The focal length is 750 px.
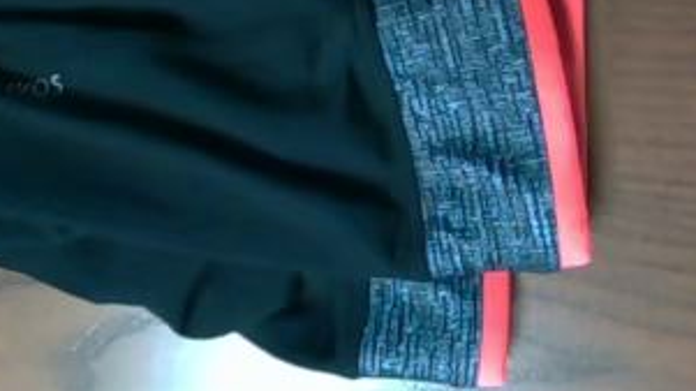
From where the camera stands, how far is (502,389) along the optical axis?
26.1cm

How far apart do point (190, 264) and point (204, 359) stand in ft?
0.135

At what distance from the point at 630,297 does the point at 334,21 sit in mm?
128

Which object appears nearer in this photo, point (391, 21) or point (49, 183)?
point (391, 21)

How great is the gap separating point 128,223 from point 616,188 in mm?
158

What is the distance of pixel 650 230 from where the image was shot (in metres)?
0.246

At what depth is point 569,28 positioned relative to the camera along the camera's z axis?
0.236 meters

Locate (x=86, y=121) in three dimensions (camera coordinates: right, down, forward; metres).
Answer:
(-0.091, -0.026, 0.253)

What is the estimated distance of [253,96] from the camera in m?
0.252

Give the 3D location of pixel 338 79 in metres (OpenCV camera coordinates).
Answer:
(-0.004, -0.037, 0.247)

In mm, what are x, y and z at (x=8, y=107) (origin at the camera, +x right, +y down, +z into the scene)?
(-122, -32, 257)

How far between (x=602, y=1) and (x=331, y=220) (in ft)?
0.340

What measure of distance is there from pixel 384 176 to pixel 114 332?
4.87 inches

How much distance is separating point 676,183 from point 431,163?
0.239ft

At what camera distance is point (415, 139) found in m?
0.244

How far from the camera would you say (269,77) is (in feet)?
0.822

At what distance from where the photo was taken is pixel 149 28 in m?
0.257

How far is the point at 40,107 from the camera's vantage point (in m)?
0.256

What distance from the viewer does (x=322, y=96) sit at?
0.812ft
